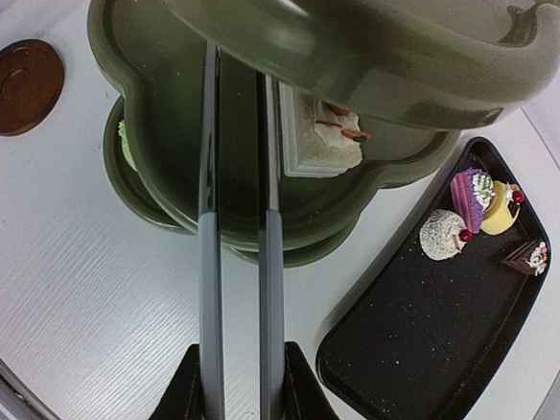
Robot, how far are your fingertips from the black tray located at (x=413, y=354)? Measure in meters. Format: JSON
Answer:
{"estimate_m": 0.304}
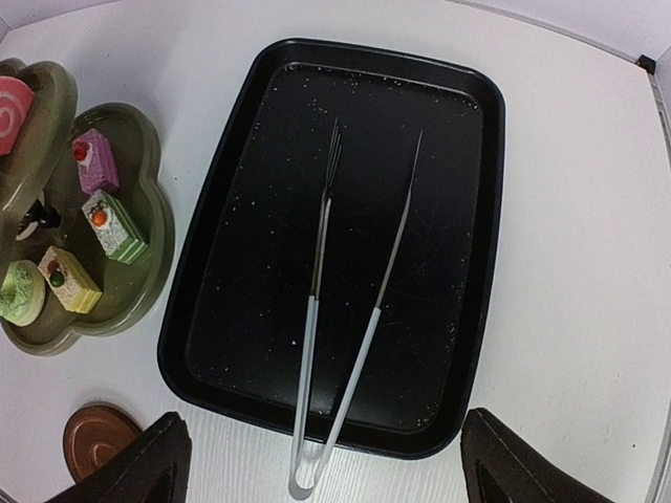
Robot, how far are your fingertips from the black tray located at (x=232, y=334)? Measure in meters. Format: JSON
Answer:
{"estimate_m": 0.201}
